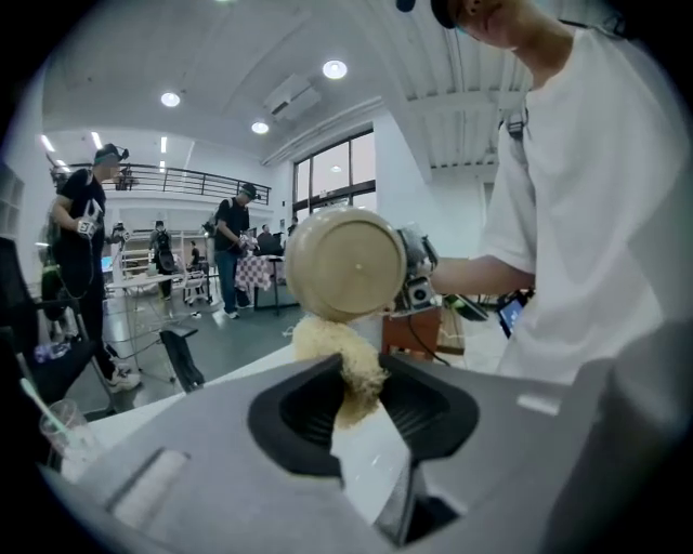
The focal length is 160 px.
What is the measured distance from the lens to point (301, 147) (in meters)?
4.64

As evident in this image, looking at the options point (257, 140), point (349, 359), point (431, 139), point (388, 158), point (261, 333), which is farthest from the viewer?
point (257, 140)

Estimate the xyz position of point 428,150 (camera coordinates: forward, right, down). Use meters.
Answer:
(2.449, 1.354, -2.286)

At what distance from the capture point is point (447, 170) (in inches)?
116.01

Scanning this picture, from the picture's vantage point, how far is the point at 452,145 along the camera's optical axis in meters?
2.19

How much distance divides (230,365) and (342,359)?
144.3 centimetres

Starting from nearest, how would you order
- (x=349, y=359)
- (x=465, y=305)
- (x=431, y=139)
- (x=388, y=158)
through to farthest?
(x=349, y=359) → (x=465, y=305) → (x=431, y=139) → (x=388, y=158)

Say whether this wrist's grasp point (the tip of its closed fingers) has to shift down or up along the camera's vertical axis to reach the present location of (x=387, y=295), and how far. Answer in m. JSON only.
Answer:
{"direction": "up", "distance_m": 0.037}

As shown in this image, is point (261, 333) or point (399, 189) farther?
point (399, 189)

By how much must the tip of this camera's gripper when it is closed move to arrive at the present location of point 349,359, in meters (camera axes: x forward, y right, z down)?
(-0.007, -0.012, 0.005)

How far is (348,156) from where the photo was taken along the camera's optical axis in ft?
14.69

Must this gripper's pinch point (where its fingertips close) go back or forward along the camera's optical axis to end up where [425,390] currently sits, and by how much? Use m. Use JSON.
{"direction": "back", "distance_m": 0.041}

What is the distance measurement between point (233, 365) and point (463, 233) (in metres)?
4.17

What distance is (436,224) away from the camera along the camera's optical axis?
3297mm

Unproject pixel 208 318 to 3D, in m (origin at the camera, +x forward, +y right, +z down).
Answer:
(1.707, -1.951, 0.596)

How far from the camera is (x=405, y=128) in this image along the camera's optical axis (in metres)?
1.63

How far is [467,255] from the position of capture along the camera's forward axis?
3.10m

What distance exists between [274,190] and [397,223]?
5.28m

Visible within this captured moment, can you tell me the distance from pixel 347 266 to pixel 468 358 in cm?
189.4

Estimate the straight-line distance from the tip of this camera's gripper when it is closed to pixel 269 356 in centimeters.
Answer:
43.2

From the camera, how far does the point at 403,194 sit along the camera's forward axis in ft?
11.48

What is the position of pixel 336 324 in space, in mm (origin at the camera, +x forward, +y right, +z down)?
(116, -14, 37)

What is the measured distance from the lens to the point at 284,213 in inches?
228.45

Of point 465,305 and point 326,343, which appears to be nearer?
point 326,343

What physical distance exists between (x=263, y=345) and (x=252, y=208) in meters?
5.93

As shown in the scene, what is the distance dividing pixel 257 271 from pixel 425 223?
337.6 centimetres

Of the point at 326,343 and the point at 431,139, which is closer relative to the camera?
the point at 326,343
